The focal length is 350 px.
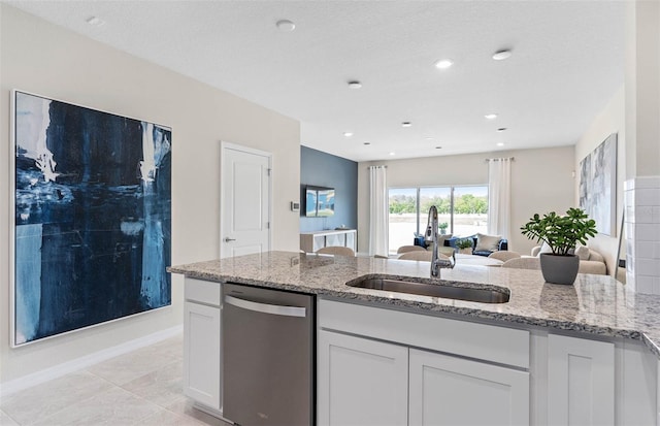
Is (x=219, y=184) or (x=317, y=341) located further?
(x=219, y=184)

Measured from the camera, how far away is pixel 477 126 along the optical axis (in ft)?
17.4

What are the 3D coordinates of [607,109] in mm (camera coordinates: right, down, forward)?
(3323, -1233, 4148)

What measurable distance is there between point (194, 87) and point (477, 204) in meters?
6.53

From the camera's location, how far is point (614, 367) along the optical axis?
109 cm

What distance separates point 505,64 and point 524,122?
2337 mm

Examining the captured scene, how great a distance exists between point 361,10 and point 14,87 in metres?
2.38

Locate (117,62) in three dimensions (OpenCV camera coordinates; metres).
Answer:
(-1.79, -1.27, 2.92)

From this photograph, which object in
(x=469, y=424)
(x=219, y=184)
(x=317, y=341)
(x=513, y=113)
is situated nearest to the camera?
(x=469, y=424)

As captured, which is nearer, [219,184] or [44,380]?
[44,380]

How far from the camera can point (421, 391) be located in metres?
1.37

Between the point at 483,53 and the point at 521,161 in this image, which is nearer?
the point at 483,53

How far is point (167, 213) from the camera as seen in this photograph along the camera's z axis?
327 centimetres

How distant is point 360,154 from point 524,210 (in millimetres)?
3724

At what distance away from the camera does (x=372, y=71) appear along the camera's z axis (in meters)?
3.31

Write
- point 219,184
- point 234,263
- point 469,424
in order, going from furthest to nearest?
point 219,184
point 234,263
point 469,424

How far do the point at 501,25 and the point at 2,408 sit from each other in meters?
4.12

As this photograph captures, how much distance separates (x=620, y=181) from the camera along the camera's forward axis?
12.0 feet

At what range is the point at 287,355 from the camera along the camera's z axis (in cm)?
167

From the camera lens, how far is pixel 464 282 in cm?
172

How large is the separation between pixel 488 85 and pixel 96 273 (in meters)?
4.00

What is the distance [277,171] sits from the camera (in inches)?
187

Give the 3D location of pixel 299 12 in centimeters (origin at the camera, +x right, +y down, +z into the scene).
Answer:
(-21, -136, 236)
